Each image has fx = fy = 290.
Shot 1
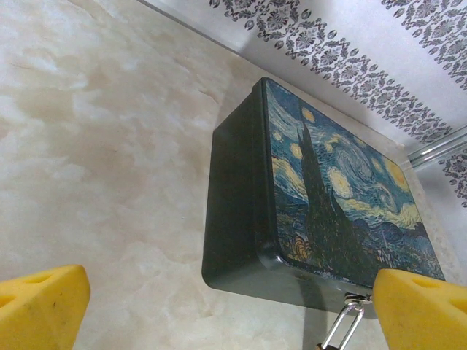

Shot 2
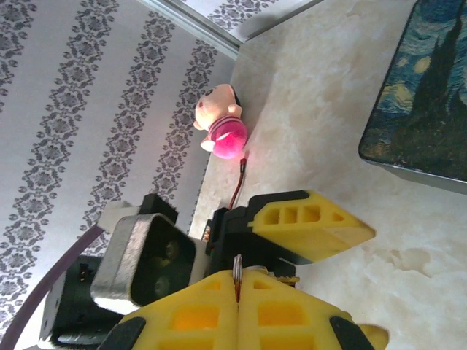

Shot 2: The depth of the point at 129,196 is seventy-one centimetres.
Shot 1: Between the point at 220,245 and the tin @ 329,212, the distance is nine centimetres.
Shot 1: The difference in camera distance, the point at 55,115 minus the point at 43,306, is fifteen centimetres.
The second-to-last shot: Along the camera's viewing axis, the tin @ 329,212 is twenty-two centimetres out.
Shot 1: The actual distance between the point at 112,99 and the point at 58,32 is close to eight centimetres.
